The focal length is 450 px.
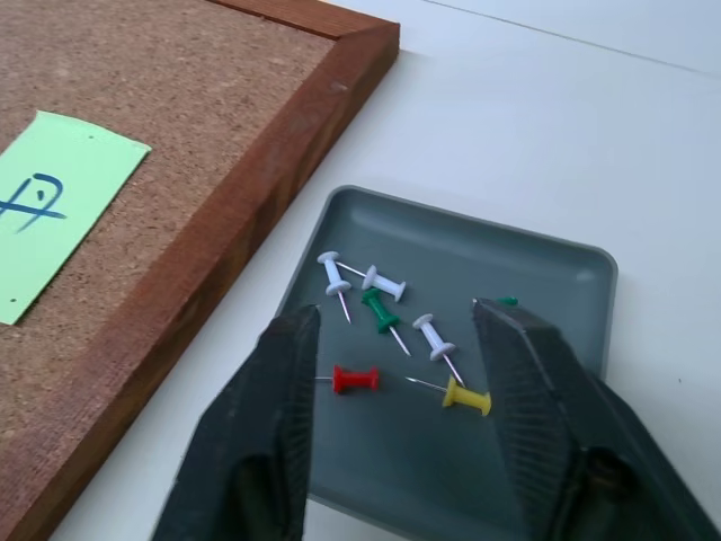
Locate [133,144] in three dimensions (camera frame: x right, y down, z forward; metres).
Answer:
(-0.080, -0.046, 0.159)

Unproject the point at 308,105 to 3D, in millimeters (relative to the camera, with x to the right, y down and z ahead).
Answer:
(-17, -61, 161)

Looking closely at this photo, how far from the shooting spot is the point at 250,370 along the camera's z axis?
0.073 meters

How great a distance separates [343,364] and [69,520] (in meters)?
0.082

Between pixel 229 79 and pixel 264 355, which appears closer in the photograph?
pixel 264 355

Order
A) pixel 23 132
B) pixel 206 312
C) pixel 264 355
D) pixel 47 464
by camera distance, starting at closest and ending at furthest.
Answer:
pixel 264 355 → pixel 47 464 → pixel 206 312 → pixel 23 132

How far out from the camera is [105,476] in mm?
120

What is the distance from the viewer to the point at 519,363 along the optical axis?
3.00 inches

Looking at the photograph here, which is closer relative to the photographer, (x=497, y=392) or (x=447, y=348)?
(x=497, y=392)

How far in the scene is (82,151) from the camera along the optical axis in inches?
6.27

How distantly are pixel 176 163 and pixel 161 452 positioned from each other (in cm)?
9.4

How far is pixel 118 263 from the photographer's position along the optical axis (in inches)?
5.43

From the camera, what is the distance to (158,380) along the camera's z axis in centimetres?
12.9

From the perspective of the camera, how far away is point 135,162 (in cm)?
15.6

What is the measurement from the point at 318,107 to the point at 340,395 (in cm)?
10.1

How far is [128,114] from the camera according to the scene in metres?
0.167

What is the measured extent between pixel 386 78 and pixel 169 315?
126 millimetres

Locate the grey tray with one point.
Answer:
(542, 254)
